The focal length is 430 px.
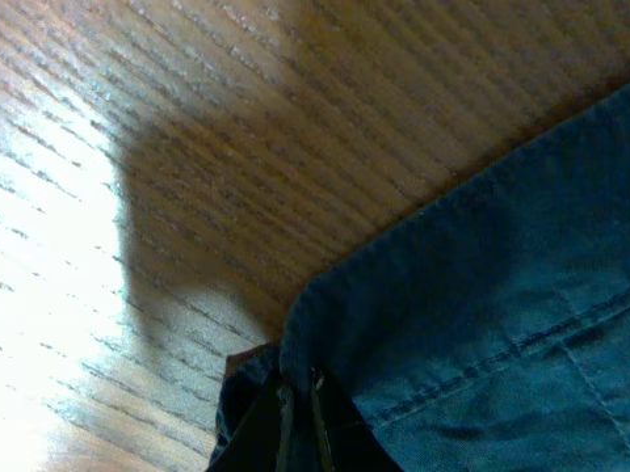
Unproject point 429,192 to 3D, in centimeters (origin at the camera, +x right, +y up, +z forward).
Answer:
(2.4, 0.9, 8.8)

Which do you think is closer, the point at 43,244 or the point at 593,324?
the point at 43,244

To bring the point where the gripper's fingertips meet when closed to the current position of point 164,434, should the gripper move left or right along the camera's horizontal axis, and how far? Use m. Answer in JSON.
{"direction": "left", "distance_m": 0.033}

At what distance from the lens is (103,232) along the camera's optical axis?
0.264 feet

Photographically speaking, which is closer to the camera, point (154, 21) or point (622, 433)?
point (154, 21)

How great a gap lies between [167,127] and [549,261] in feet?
0.275

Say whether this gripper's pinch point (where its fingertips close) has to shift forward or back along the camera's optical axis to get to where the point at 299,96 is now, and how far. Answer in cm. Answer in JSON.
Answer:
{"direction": "back", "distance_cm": 1.8}

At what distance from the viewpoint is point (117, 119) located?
0.073 metres

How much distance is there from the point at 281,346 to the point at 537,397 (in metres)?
0.067

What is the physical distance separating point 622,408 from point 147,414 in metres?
0.122

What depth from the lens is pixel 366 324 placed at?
9.4cm

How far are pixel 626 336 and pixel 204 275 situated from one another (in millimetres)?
101

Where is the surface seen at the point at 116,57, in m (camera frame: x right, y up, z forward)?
(-0.033, 0.030, 0.070)

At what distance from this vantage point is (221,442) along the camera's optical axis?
0.104 meters

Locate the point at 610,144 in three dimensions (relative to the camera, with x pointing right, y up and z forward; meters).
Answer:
(0.060, 0.018, 0.087)

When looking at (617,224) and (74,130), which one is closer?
(74,130)

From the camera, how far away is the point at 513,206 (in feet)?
0.291

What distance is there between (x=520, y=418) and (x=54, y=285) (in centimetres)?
11.4

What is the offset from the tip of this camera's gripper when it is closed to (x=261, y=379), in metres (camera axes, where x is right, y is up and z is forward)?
(-0.008, 0.001, 0.001)

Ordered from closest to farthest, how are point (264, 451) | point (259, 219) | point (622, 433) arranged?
point (264, 451) → point (259, 219) → point (622, 433)

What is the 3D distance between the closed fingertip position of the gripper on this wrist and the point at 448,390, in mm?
36

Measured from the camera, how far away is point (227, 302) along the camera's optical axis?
91 mm

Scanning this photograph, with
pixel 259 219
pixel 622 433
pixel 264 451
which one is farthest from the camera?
pixel 622 433

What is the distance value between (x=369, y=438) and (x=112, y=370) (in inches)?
2.38

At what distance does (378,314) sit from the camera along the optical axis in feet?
0.306

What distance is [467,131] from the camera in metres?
0.085

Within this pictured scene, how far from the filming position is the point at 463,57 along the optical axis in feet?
0.259
